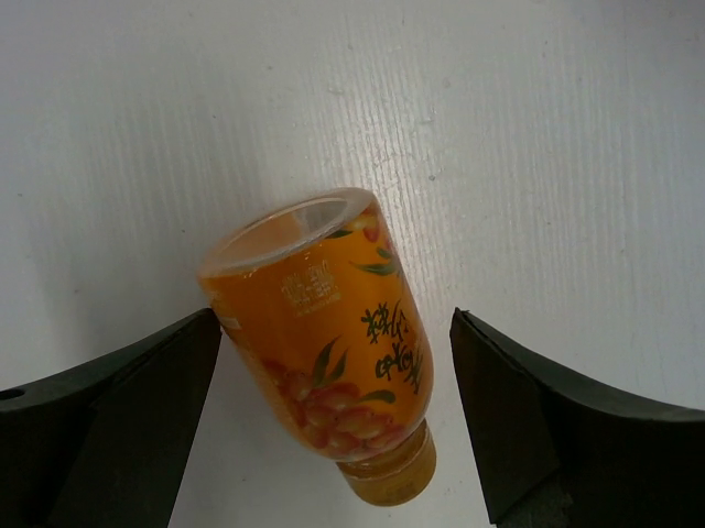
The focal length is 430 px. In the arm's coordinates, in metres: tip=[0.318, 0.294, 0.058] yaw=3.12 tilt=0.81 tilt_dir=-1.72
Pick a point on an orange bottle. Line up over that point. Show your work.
Orange bottle: at (306, 290)
Where the gripper would land: (334, 318)
Offset right in the picture ≈ -0.010 m
Offset up in the picture ≈ 0.014 m
Picture right, in the arm's axes = (cos(yaw), sin(yaw)) = (cos(3.12), sin(3.12)) = (-1.000, 0.022)
Picture up, in the arm's axes = (-sin(yaw), cos(yaw)) = (-0.022, -1.000)
Move = offset right * picture right + offset up * picture up = -0.010 * (-1.000, 0.022) + 0.014 * (-0.022, -1.000) = (0.010, -0.014) m
Goal = tip + move = (0.318, 0.294) + (0.010, -0.014) = (0.328, 0.280) m
Distance to move = sqrt(0.010^2 + (-0.014)^2) = 0.017 m
Lined up already (within 0.02 m)? 0.017 < 0.02, so yes
